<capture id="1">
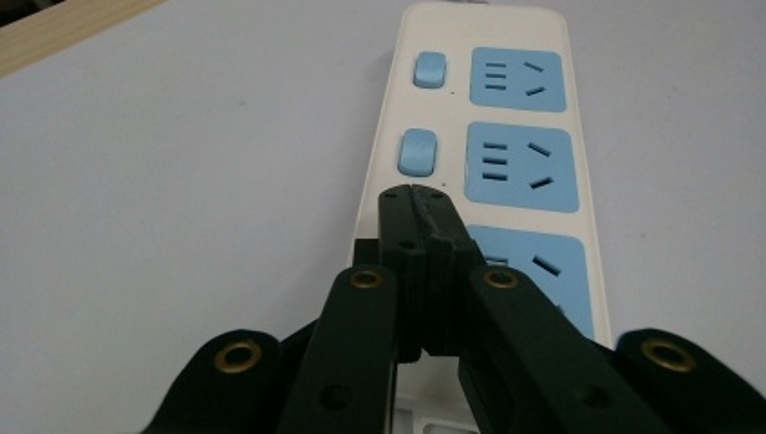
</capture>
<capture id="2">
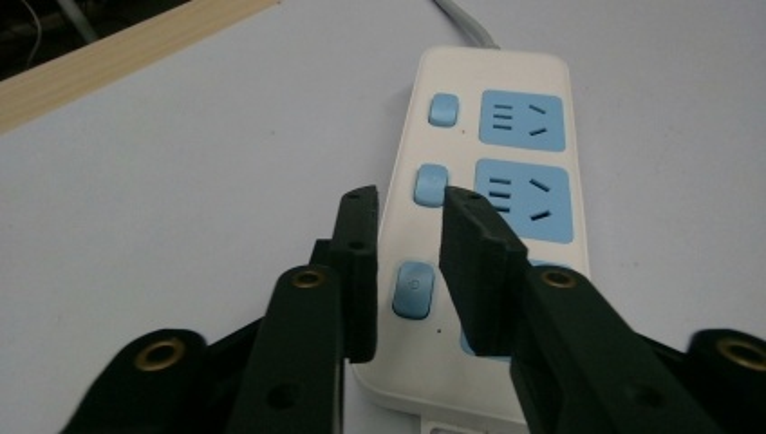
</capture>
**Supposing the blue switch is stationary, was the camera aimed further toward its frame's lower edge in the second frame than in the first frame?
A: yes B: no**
B: no

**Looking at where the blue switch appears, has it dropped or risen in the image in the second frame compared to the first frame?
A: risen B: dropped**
B: dropped

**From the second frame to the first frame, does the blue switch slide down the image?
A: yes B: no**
B: no

